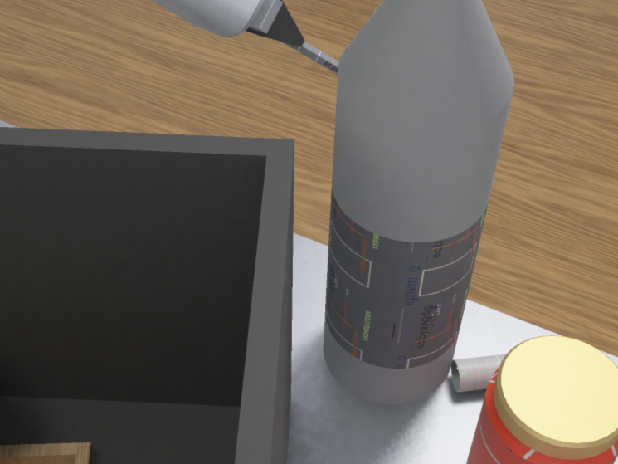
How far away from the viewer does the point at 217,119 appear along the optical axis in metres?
1.883

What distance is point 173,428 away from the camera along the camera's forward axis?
1.949ft

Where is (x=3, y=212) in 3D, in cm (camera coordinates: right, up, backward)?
(-15.5, 1.0, -48.3)

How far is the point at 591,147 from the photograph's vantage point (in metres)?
1.848

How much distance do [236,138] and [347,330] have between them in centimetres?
17.1

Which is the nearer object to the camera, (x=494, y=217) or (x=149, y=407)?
(x=149, y=407)

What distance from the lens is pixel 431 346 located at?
575mm

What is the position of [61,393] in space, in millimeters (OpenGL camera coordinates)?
(-157, -103, -603)

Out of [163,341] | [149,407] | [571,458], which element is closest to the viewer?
[571,458]

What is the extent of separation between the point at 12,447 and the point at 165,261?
157mm

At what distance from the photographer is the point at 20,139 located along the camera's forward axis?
45.1 cm

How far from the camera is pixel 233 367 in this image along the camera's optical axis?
57.4 cm

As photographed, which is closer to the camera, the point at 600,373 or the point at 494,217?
the point at 600,373

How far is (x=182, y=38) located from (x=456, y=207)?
5.470 feet

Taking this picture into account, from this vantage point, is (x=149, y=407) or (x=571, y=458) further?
(x=149, y=407)

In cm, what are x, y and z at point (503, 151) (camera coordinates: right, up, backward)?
(37.8, 15.6, -183.5)

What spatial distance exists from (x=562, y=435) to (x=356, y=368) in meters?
0.155

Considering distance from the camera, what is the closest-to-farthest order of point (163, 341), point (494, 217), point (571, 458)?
point (571, 458) < point (163, 341) < point (494, 217)

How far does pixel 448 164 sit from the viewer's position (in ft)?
1.511

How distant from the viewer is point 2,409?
601 mm

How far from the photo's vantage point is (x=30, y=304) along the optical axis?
537 millimetres

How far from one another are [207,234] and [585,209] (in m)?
1.362

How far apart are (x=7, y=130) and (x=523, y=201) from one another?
139.5 centimetres
